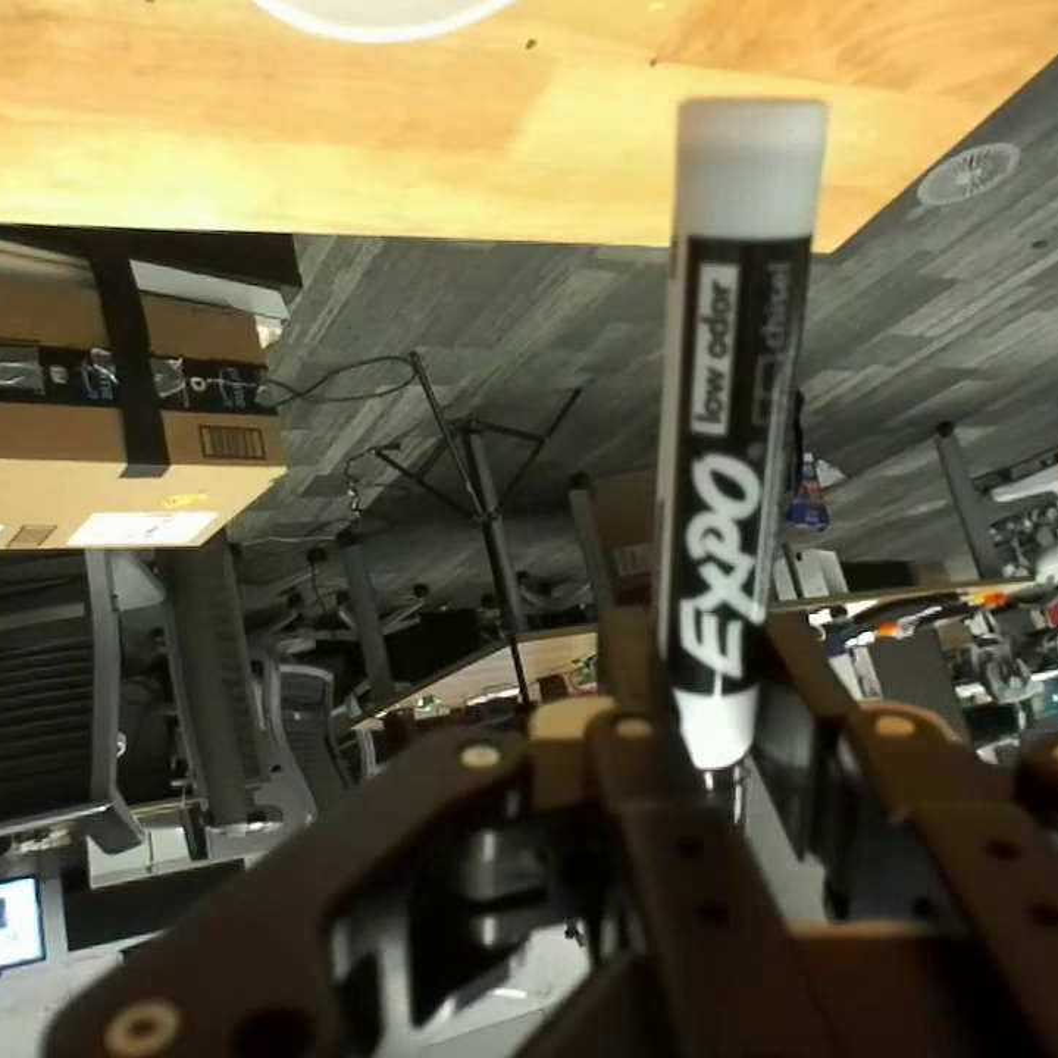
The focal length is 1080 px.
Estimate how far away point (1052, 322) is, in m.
3.339
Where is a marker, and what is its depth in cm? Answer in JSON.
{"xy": [748, 152], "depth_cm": 12.7}
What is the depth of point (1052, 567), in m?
4.717
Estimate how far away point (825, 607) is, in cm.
328.8
